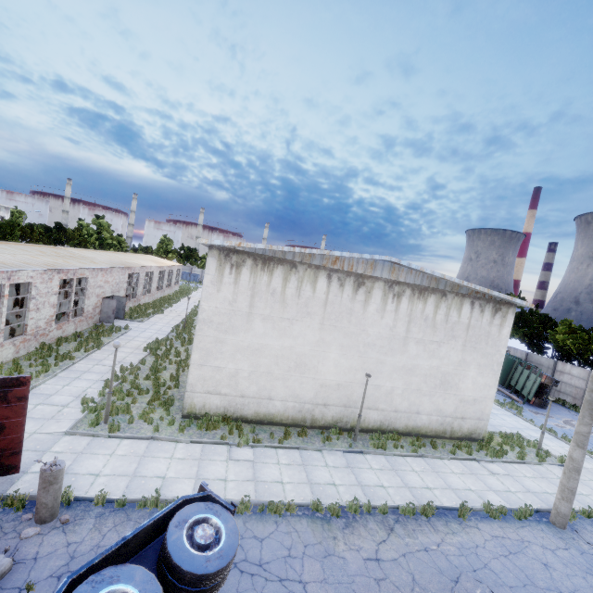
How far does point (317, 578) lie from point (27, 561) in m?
6.72

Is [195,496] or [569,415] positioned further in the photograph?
[569,415]

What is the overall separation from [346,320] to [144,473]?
997 centimetres

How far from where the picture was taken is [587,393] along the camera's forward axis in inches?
423

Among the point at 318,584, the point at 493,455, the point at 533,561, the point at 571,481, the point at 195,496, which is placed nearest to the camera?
the point at 195,496

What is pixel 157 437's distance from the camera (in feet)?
38.3

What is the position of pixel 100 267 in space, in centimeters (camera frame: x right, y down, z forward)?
(-1596, -238, 2414)

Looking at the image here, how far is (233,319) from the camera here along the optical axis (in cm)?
1346

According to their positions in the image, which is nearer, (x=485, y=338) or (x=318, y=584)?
(x=318, y=584)

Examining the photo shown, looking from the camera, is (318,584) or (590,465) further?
(590,465)

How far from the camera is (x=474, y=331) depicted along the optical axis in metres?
15.9

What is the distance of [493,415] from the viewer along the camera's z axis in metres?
21.4

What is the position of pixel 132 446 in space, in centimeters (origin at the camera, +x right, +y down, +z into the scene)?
(-611, 559, 1108)

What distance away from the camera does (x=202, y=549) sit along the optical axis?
5.03m

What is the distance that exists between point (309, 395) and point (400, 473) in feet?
16.5

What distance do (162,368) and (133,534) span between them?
47.3ft

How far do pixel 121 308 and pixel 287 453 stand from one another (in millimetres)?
23526

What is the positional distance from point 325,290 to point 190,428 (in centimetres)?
858

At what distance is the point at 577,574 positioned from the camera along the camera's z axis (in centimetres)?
902

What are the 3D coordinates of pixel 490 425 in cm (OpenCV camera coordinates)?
(1269, 845, 1939)

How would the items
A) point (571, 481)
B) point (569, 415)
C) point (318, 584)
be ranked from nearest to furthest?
point (318, 584), point (571, 481), point (569, 415)

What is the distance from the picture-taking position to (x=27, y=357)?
16297mm

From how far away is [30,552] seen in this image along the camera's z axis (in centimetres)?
684
